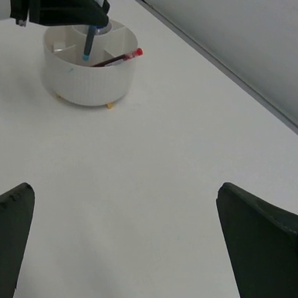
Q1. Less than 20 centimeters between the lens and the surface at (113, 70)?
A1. No

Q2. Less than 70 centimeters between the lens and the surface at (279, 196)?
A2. Yes

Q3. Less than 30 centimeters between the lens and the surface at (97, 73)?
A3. No

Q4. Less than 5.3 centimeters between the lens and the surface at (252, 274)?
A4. No

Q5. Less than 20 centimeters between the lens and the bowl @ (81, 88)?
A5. No

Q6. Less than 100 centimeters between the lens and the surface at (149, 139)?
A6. Yes

